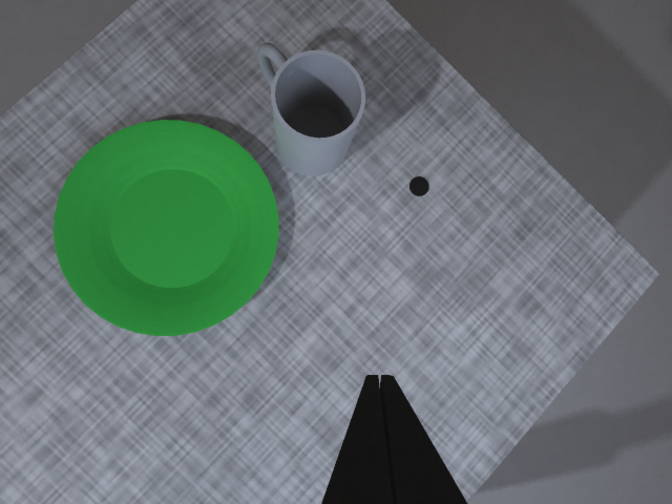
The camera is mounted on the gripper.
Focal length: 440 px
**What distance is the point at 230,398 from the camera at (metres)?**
0.381m, roughly.

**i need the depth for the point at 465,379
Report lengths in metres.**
Roughly 0.403m.

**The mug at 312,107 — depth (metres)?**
It's 0.404m away.

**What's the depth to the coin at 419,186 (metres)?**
Its depth is about 0.411m.

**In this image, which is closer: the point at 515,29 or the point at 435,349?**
The point at 435,349.

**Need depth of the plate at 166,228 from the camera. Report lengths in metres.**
I'd estimate 0.383m.

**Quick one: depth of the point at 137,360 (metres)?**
0.375m from the camera.

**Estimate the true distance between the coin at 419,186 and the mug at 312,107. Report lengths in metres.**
Looks like 0.124m.

